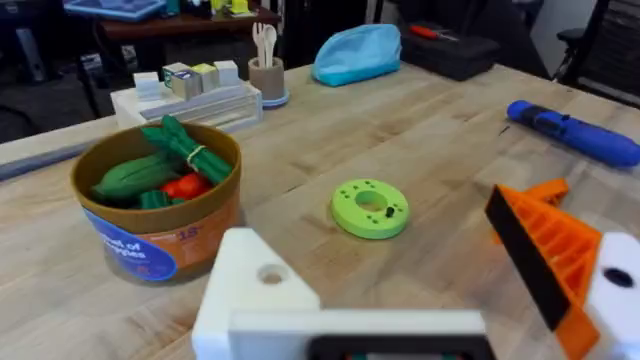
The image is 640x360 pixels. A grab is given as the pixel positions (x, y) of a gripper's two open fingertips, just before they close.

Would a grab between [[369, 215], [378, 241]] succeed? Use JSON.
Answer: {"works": true}

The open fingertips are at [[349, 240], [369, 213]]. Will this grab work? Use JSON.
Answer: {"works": true}

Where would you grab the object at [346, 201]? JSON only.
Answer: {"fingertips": [[368, 208], [372, 249]]}

